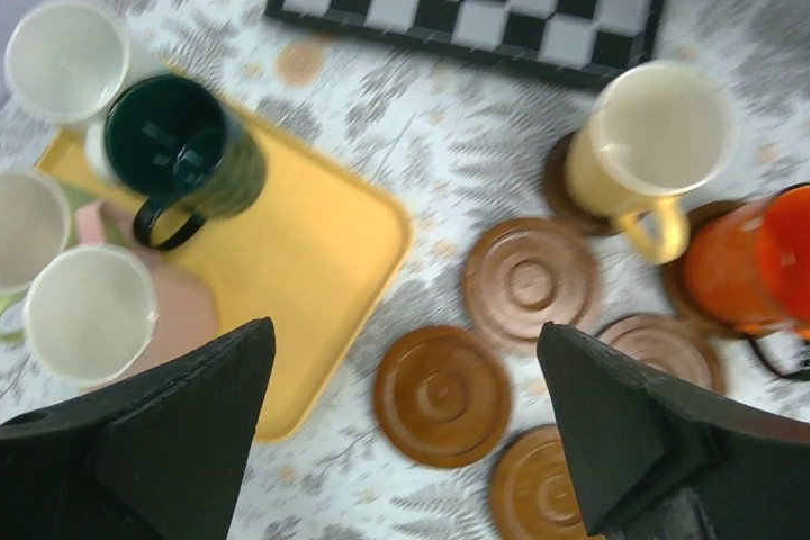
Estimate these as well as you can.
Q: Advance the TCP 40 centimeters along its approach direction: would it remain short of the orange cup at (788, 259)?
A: No
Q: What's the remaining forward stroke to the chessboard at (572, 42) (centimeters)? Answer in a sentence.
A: Depth-wise, along the approach, the chessboard at (572, 42) lies in front of the fingers by 30.5 centimeters.
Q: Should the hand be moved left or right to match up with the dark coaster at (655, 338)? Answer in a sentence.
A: Horizontally, the dark coaster at (655, 338) is offset from the gripper to the right.
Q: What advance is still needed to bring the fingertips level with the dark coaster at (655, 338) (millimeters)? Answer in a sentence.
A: Depth-wise, along the approach, the dark coaster at (655, 338) lies in front of the fingers by 118 millimeters.
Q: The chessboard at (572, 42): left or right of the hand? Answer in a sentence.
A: Measured against the claw, the chessboard at (572, 42) lies right.
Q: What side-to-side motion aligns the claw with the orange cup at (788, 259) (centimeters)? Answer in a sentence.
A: Laterally, the orange cup at (788, 259) lies away from the gripper tips by 28.6 centimeters to the right.
